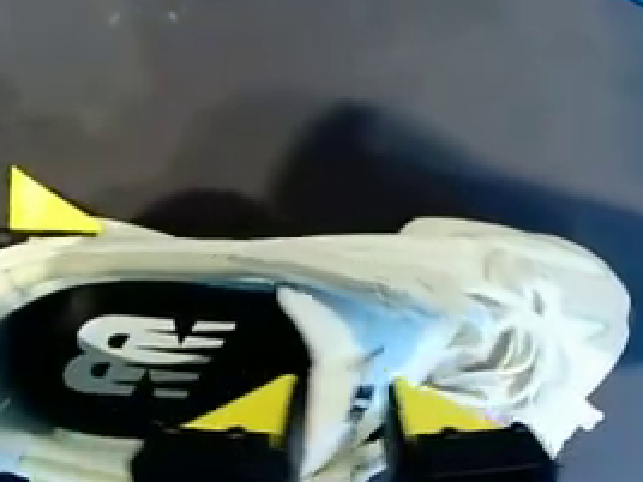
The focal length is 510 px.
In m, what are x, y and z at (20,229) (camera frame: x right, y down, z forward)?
(-0.097, -0.002, 0.143)

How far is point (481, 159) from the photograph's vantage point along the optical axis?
0.254 meters

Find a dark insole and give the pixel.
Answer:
(123,356)

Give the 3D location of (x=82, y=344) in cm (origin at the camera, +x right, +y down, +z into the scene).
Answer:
(-8.0, 3.6, 15.4)

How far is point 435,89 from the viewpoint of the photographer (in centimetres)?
24.7

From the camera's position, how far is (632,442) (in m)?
0.288

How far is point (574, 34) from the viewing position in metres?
0.282

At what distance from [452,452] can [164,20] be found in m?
0.207

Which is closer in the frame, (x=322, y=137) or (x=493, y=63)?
(x=322, y=137)

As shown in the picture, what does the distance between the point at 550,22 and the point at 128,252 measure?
0.286 meters

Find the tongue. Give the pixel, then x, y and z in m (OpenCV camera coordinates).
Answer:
(325, 336), at (0.001, 0.022, 0.112)

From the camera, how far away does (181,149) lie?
209mm

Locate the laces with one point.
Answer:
(517, 327)

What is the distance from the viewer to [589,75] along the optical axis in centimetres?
28.4

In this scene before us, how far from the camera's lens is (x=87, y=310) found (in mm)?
153

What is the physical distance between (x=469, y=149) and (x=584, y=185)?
0.288ft

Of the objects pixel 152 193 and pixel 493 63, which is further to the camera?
pixel 493 63

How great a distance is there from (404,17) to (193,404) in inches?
8.24

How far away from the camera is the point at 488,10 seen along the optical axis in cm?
26.1
